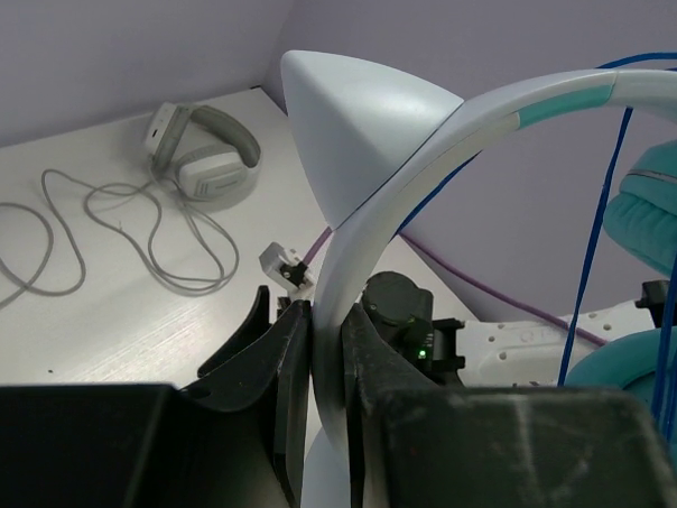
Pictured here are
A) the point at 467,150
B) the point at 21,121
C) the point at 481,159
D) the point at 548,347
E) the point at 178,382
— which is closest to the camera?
the point at 467,150

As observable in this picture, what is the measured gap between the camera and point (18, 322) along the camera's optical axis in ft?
1.69

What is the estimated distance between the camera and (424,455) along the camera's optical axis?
30 mm

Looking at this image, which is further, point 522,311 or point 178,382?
point 522,311

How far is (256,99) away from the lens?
942mm

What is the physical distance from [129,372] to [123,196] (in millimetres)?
277

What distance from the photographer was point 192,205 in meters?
0.72

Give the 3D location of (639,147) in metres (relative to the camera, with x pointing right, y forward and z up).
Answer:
(0.424, 0.608, 0.150)

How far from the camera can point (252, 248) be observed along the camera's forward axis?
2.393 ft

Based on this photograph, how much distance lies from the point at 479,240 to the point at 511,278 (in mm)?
94

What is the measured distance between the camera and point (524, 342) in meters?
0.42

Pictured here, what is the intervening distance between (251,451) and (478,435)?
0.04m

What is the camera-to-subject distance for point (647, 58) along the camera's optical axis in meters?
0.54

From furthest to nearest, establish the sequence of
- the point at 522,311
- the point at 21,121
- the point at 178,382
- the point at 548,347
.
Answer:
the point at 522,311 > the point at 21,121 > the point at 178,382 > the point at 548,347

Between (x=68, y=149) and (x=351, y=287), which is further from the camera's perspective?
(x=68, y=149)

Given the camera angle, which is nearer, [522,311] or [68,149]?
[68,149]

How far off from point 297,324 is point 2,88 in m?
0.66

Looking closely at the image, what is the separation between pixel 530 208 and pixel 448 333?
1.260 feet

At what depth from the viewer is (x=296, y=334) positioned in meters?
0.11

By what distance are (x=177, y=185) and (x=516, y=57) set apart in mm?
556

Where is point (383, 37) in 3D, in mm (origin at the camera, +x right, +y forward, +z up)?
(79, 768, 378)

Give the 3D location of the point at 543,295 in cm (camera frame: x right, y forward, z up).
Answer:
(37.5, 79.4, -7.6)

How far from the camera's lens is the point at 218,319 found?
634 millimetres
